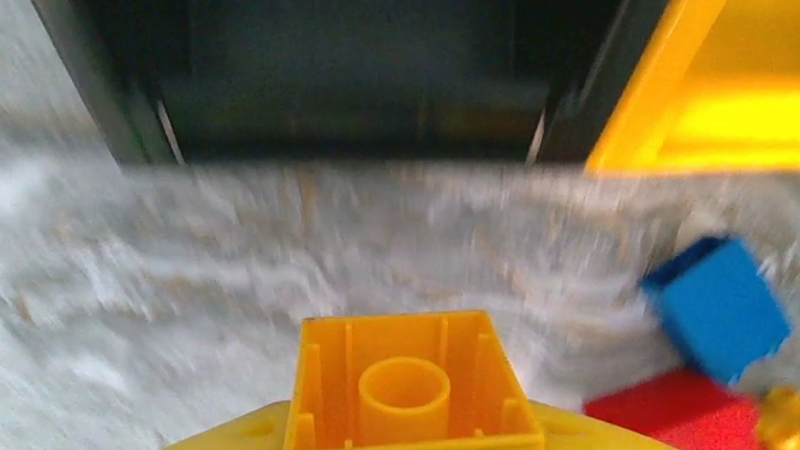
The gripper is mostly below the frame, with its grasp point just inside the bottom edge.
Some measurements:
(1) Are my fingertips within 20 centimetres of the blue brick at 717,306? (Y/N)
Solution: Y
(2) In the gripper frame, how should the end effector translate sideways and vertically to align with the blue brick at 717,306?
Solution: 9.8 centimetres right / 2.6 centimetres down
